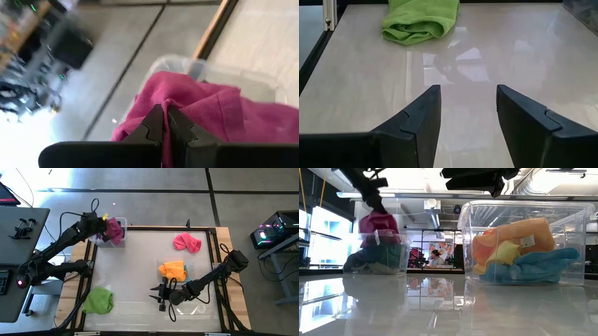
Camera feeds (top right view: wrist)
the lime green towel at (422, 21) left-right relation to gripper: left
